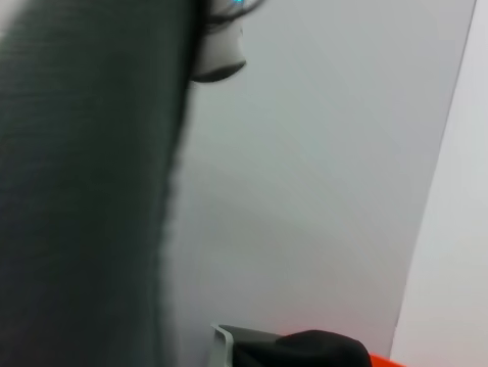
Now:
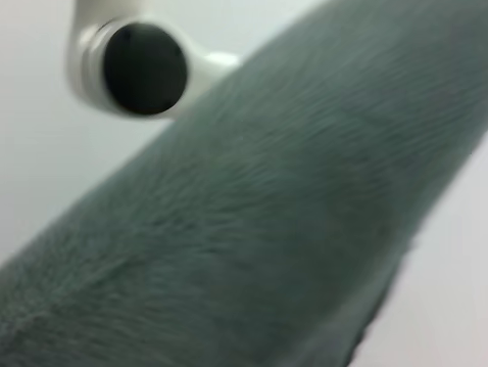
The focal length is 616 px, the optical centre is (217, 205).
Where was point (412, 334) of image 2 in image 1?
[313, 227]
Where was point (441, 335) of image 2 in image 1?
[338, 218]
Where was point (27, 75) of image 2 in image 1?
out of view
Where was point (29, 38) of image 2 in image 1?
out of view
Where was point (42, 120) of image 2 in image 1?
out of view
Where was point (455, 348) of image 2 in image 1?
[353, 224]
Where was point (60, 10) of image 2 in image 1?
out of view
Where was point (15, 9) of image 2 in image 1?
out of view
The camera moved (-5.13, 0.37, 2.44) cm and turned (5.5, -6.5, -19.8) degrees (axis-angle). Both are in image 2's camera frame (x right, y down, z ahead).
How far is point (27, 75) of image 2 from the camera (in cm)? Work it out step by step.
In image 1: out of view, so can't triangulate
Estimated depth ~ 66.2 cm
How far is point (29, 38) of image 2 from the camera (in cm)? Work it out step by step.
In image 1: out of view, so can't triangulate
Estimated depth ~ 66.2 cm
